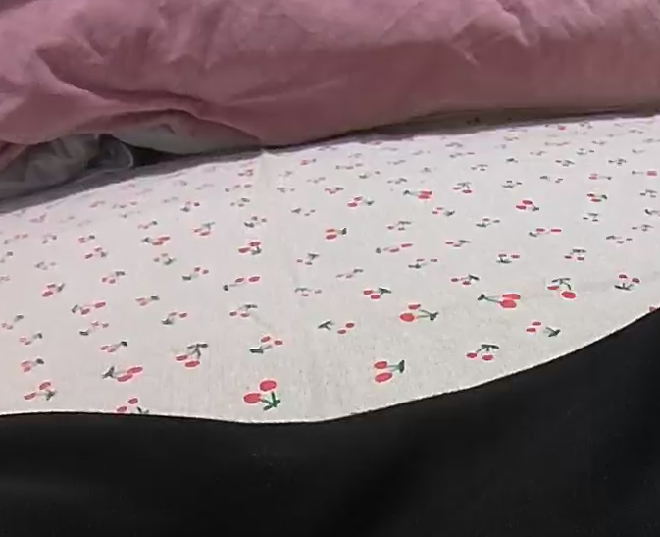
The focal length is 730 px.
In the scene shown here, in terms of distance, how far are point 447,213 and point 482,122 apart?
22.8cm

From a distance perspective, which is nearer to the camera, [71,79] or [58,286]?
[58,286]

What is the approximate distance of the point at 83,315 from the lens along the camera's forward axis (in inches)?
13.18

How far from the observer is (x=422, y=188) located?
43.2cm

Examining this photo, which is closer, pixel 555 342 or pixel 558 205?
pixel 555 342

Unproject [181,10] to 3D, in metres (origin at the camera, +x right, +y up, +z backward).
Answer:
(-0.119, 0.205, -0.545)

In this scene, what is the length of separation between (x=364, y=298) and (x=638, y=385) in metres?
0.152

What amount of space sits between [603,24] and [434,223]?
32.0cm

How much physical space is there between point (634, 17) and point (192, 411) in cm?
53.3

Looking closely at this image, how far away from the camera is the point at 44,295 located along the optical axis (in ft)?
1.197

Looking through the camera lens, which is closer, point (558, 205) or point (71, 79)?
point (558, 205)

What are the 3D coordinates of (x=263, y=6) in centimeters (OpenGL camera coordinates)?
(-5.7, 20.6, -54.9)

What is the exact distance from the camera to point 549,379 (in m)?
0.186

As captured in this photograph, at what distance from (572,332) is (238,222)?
0.708 ft

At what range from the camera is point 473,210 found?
39.9cm

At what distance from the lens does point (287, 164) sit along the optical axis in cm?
52.2

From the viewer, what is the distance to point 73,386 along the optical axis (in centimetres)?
27.3

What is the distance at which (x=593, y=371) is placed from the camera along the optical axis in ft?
0.599

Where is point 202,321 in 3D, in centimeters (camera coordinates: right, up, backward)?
(-5.4, -2.1, -30.8)

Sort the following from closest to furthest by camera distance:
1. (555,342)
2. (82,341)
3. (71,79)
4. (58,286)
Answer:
(555,342), (82,341), (58,286), (71,79)

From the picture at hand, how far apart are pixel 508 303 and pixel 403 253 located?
0.249 feet

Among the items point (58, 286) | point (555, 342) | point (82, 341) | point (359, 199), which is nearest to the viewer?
point (555, 342)

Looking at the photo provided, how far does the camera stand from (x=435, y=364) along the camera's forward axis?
0.820ft
